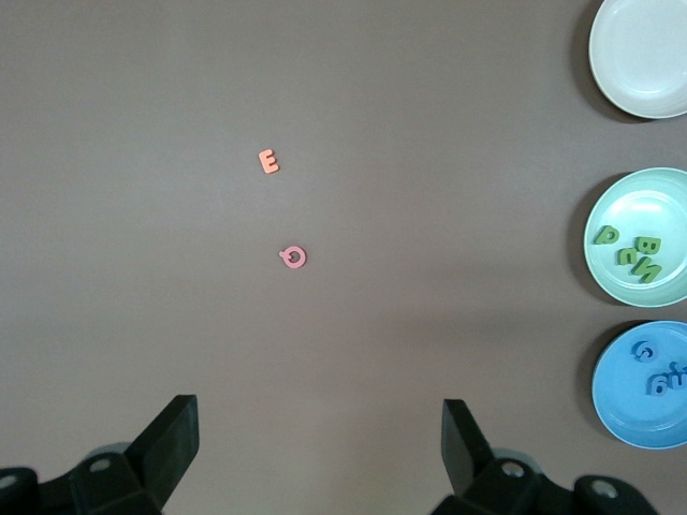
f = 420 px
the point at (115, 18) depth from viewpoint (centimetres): 59.1
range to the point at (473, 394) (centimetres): 64.0
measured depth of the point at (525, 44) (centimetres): 58.1
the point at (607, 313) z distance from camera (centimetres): 62.1
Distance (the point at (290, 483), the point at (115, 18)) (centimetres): 74.8
